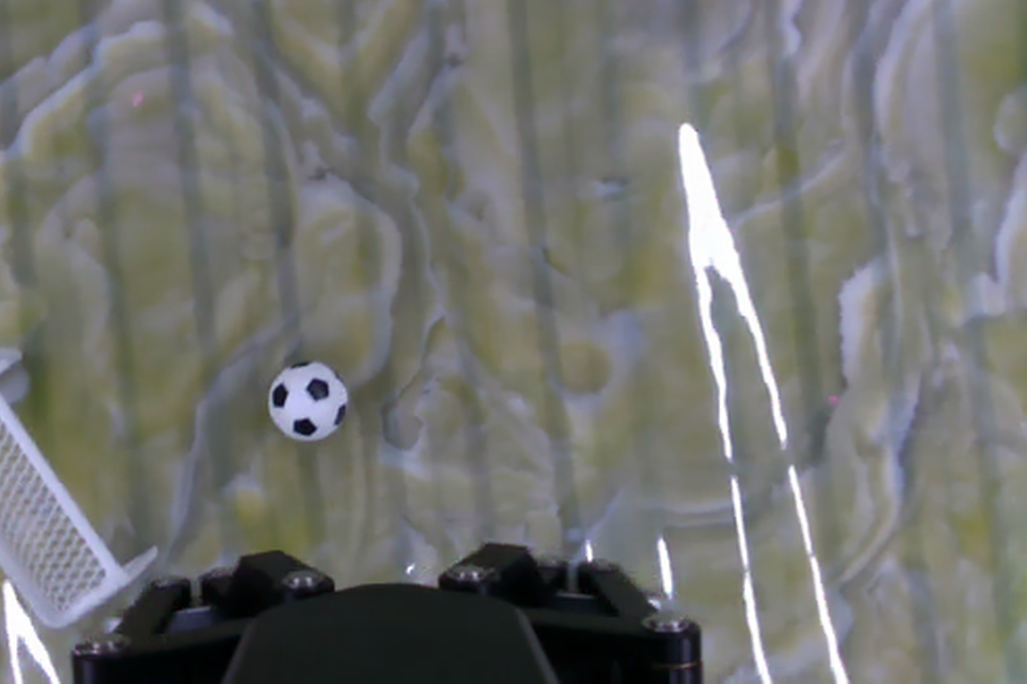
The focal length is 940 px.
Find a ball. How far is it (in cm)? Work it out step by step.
Location: (308, 392)
Edges: (280, 373), (335, 428)
Size in pixels = sqrt((335 - 280)^2 + (428 - 373)^2) = 78 px
Actual size ≈ 3.4 cm
Distance = focal length * actual size / size in pixels = 940 * 3.4 / 78 = 41.0 cm
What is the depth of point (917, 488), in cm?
44.9
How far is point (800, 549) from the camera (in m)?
0.448
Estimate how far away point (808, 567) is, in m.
0.448
